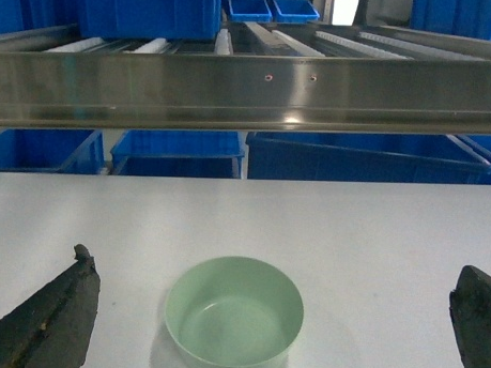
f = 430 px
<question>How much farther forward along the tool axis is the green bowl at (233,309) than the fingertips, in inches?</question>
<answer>Roughly 8.6 inches ahead of the tips.</answer>
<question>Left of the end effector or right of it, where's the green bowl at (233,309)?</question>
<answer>Left, judging by the image.</answer>
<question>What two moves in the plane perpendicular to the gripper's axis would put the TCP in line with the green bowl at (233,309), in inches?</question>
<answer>Move the gripper 0.8 inches to the left and 9.9 inches down.</answer>
